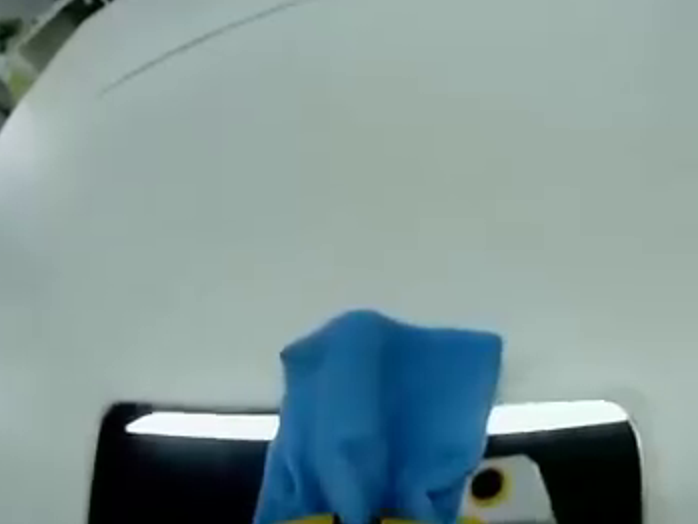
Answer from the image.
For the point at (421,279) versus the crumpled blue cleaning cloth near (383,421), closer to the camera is the crumpled blue cleaning cloth near (383,421).
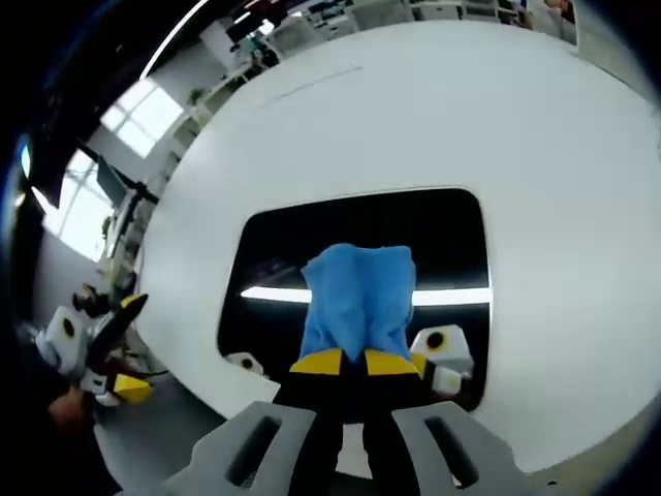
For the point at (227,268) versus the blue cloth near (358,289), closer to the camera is the blue cloth near (358,289).
